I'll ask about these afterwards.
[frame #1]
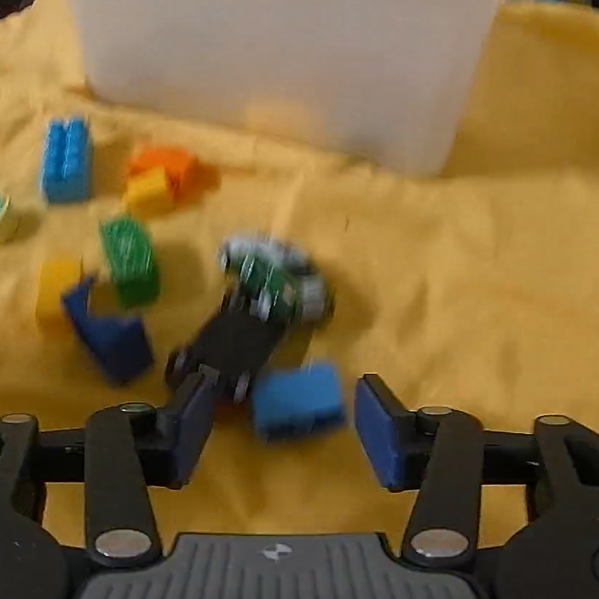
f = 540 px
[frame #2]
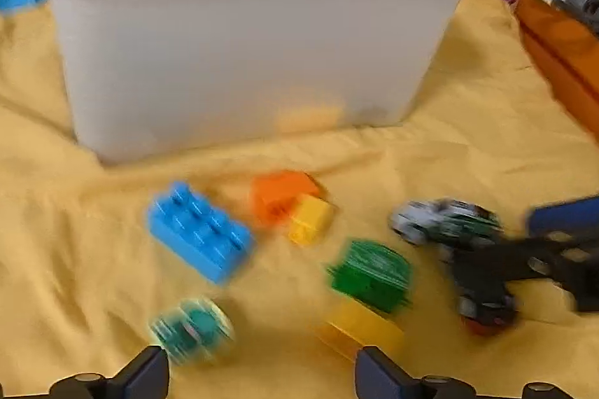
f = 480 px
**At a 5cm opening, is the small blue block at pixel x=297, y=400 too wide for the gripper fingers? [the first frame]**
No.

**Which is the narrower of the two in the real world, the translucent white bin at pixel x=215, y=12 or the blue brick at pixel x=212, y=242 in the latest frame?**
blue brick

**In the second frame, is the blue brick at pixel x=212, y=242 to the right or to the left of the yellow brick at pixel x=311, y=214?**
left

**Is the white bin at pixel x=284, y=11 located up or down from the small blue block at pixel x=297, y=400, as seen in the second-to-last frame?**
up

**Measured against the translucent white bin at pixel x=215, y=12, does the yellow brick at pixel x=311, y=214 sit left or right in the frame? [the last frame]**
right

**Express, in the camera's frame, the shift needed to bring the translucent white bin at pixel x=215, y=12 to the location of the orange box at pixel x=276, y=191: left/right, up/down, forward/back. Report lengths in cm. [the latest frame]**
right: 2.9, down: 8.1, forward: 4.0

